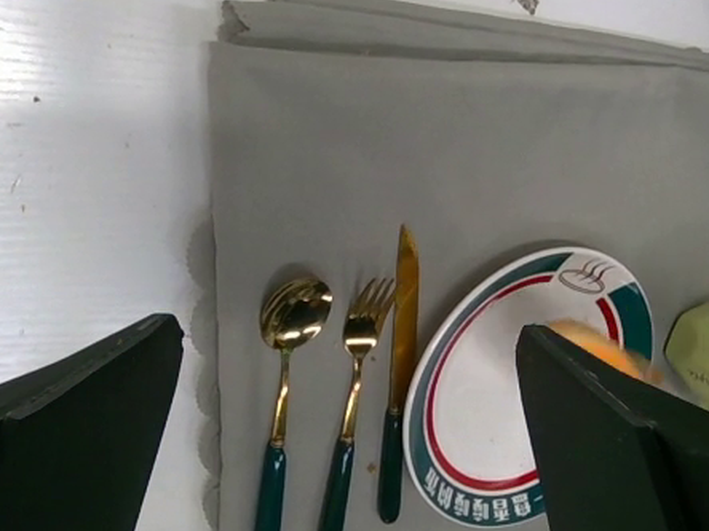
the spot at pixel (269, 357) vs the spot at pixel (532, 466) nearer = The spot at pixel (269, 357).
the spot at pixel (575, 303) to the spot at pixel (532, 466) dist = 12 cm.
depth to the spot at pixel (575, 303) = 42 cm.
